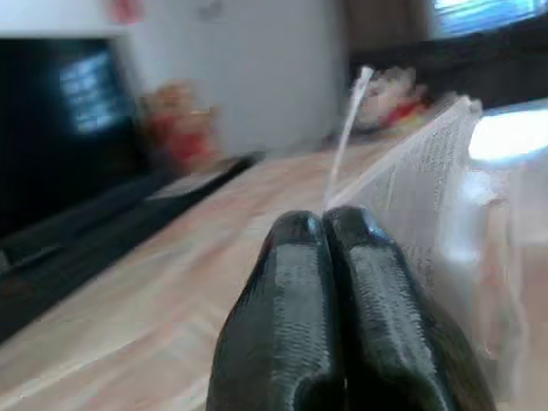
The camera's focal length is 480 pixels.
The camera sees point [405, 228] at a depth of 10.5 cm.
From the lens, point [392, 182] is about 11.5 cm away.
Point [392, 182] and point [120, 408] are 33.7 cm apart.
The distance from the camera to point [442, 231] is 10.0 cm.
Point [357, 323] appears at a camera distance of 6.3 cm.
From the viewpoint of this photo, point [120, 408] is 37.2 cm away.
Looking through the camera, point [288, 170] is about 91.7 cm away.
